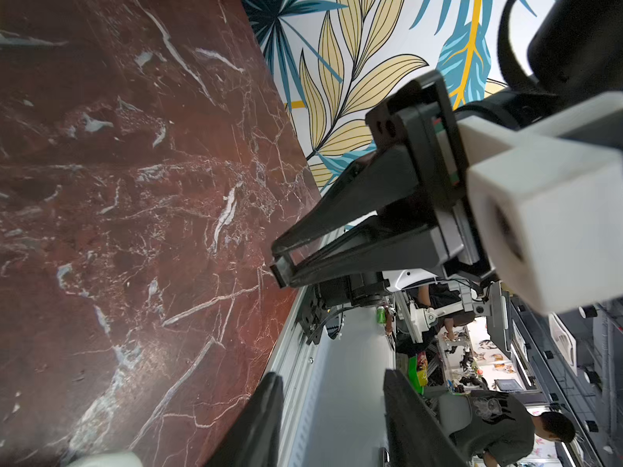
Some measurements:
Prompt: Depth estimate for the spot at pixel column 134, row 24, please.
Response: 30.8 cm

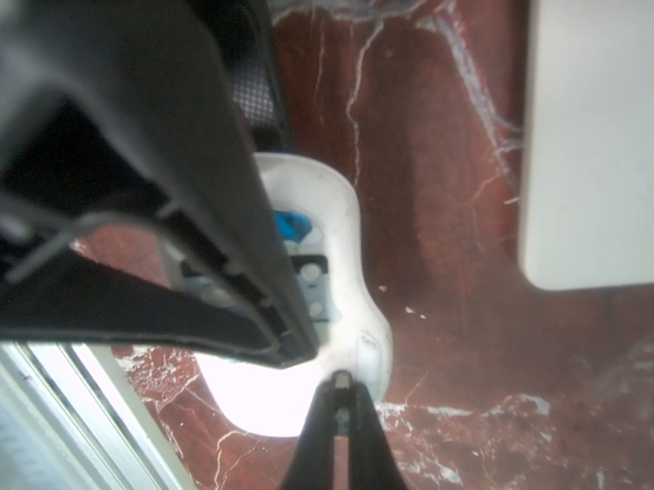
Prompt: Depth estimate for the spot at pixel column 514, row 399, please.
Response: 12.7 cm

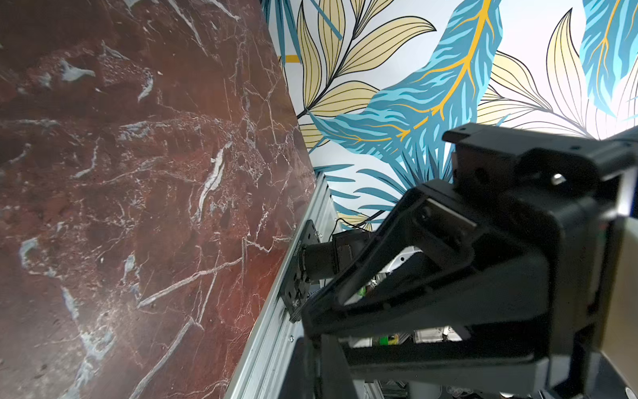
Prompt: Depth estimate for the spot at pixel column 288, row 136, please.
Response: 58.3 cm

